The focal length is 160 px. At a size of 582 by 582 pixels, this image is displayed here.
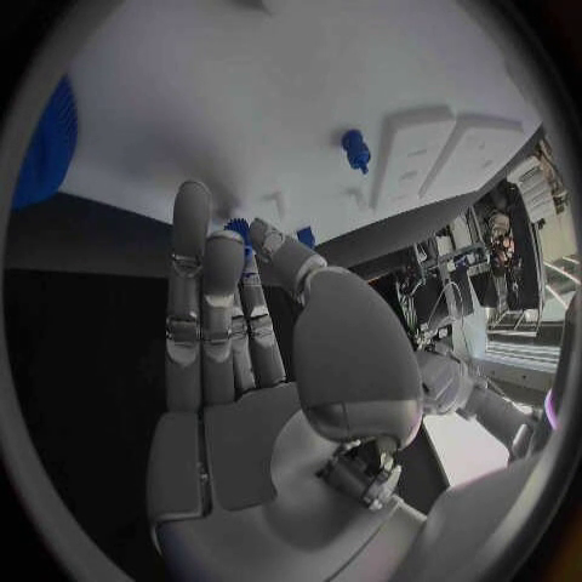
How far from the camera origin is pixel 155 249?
0.135 m

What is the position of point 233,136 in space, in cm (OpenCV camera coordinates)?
(-2.6, -6.1, 6.5)

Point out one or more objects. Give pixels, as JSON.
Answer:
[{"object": "board", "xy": [243, 108]}]

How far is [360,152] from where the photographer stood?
0.244 feet

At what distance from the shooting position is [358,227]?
0.223 m

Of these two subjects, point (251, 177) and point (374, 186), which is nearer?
point (251, 177)

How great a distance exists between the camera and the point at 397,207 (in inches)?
7.02

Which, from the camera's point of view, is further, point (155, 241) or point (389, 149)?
point (155, 241)

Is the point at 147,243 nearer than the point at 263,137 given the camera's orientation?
No

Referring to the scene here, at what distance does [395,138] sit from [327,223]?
0.121 metres

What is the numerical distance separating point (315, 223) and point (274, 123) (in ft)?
0.414

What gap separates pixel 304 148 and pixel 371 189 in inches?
3.56

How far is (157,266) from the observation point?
0.541ft

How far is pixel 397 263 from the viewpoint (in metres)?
1.161

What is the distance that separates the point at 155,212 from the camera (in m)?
0.088

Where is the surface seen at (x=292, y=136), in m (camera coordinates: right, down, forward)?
(0.003, -0.067, 0.074)

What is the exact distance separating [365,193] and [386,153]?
0.055 metres

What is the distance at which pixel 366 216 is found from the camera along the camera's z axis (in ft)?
0.635
